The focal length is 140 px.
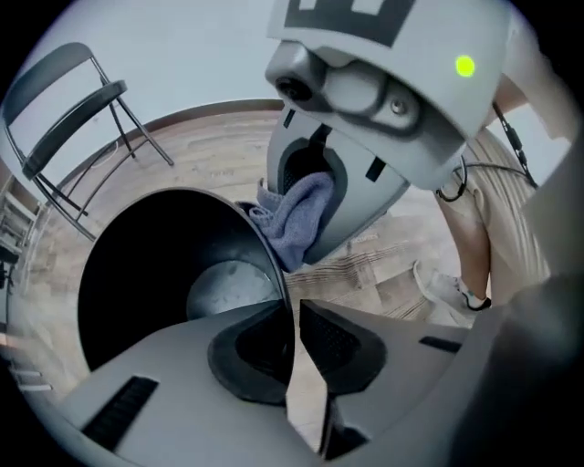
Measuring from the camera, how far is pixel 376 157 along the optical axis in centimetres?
7.2

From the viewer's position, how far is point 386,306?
12.27 inches

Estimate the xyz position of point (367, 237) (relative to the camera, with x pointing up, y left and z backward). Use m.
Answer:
(-0.014, -0.236, -0.406)

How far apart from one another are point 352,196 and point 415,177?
0.042m

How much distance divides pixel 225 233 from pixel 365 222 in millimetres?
128

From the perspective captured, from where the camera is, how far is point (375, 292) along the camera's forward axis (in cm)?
32.9

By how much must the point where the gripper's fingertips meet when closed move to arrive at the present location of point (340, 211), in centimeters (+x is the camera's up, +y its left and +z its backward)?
(7.0, -2.8, 1.2)

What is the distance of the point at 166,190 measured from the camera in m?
0.095

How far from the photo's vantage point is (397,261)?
38.1 cm

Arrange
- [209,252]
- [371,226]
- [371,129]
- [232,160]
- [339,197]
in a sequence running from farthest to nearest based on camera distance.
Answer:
[232,160] → [371,226] → [209,252] → [339,197] → [371,129]

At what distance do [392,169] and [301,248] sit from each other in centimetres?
8.6

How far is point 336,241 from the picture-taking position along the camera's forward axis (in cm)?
10.8

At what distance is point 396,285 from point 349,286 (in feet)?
0.540

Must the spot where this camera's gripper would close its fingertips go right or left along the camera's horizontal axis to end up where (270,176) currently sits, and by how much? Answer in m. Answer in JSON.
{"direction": "left", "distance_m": 0.029}

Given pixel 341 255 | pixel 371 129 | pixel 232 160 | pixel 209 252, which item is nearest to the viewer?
pixel 371 129

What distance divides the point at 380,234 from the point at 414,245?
16.8 centimetres

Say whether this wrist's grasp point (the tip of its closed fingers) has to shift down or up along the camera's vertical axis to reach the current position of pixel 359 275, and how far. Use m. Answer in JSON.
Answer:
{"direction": "down", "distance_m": 0.064}

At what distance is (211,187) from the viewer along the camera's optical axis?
0.428 meters

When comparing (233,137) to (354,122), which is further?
(233,137)

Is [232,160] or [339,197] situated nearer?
[339,197]

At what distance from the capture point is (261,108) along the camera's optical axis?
783 mm

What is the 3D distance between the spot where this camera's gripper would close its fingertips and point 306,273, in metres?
0.232

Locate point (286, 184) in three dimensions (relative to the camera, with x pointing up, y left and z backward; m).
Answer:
(0.044, 0.006, -0.121)

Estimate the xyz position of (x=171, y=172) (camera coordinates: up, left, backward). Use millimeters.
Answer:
(256, 514, -445)

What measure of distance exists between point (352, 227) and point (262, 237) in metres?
0.071

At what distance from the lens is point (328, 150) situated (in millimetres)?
91

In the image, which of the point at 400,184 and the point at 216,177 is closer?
the point at 400,184
